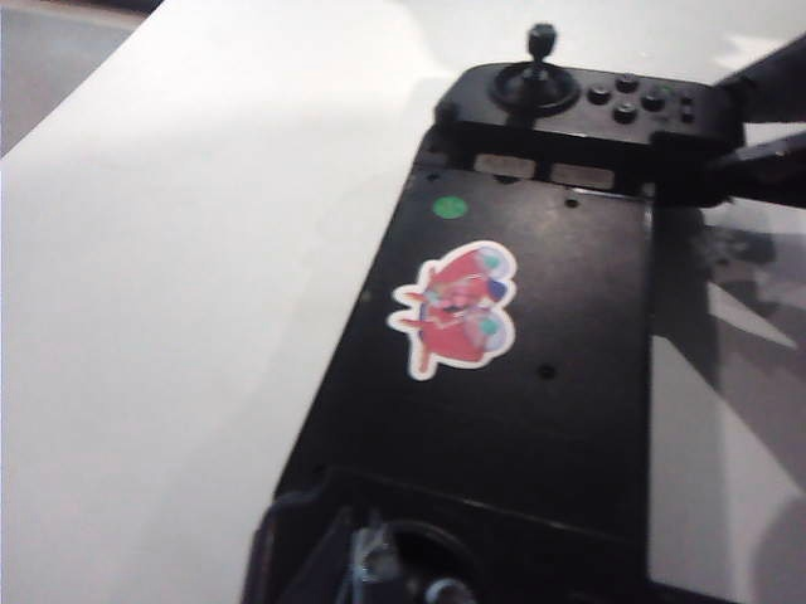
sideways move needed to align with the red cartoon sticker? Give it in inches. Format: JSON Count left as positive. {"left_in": -0.8}
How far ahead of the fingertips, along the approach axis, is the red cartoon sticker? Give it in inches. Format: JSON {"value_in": 2.8}
